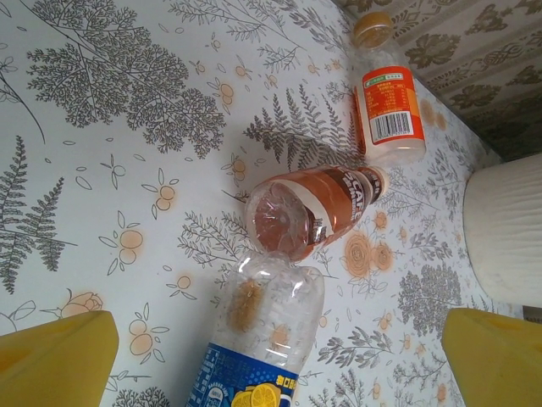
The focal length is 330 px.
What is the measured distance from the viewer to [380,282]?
0.341 metres

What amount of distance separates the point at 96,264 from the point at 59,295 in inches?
0.89

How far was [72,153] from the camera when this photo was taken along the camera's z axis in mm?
183

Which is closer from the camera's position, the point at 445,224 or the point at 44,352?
the point at 44,352

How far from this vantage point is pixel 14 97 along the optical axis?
0.558 feet

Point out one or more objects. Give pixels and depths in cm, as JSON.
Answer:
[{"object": "orange-labelled bottle", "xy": [388, 110], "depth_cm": 31.0}]

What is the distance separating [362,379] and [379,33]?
1.126 ft

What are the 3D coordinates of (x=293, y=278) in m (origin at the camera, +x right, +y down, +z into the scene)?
(0.012, 0.045, 0.201)

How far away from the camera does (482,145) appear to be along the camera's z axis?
58.6cm

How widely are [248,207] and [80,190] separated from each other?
102 millimetres

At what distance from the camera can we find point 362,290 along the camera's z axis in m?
0.321

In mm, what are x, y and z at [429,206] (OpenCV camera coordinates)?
(205, 3, 431)

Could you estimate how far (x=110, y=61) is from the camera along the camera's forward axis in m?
0.204

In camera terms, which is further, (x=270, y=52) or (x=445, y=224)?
(x=445, y=224)

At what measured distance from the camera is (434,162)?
1.501 feet

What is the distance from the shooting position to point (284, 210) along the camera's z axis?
0.683 feet

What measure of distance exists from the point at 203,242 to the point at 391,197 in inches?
9.48

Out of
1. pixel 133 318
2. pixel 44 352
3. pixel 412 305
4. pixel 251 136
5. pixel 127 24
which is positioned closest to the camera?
pixel 44 352
